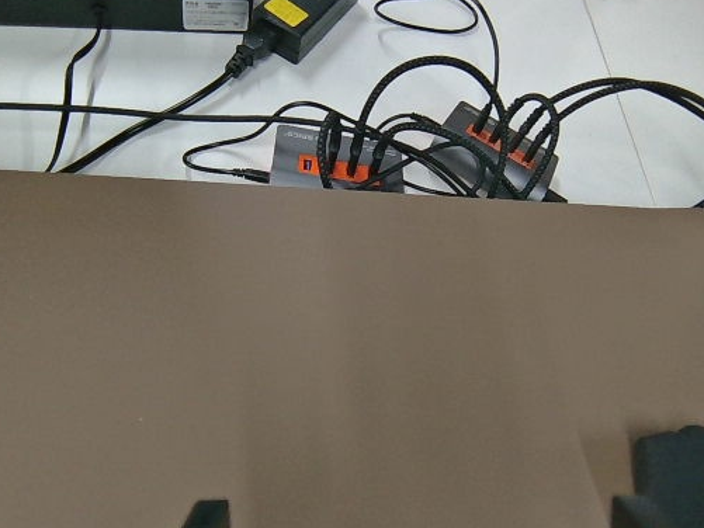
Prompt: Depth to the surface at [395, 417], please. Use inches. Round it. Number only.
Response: 13

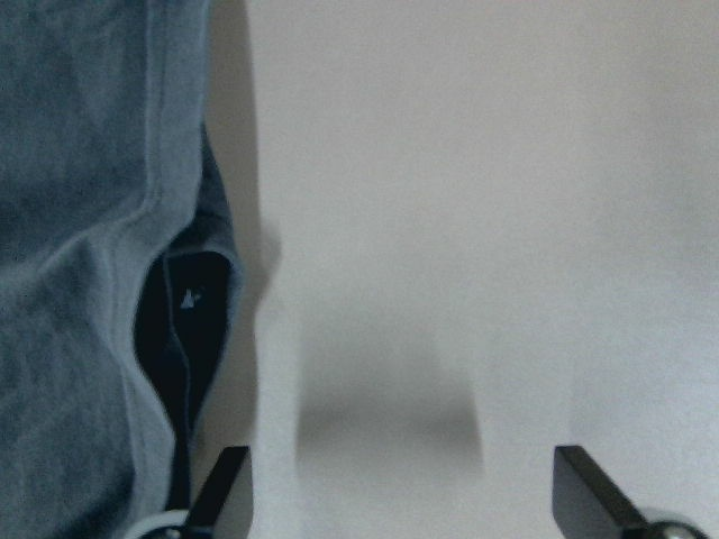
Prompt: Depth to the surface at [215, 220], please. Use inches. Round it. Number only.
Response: 7

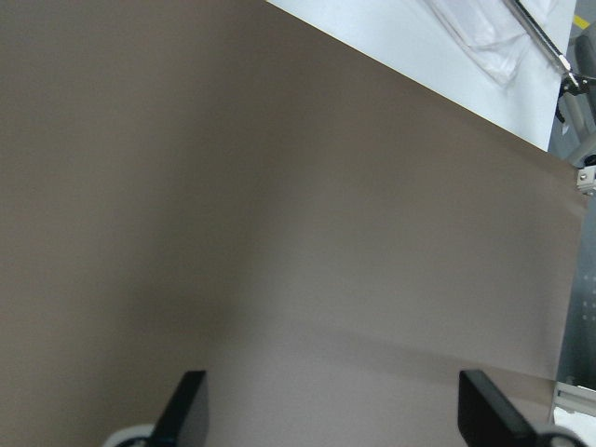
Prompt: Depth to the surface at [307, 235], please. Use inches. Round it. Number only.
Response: 19

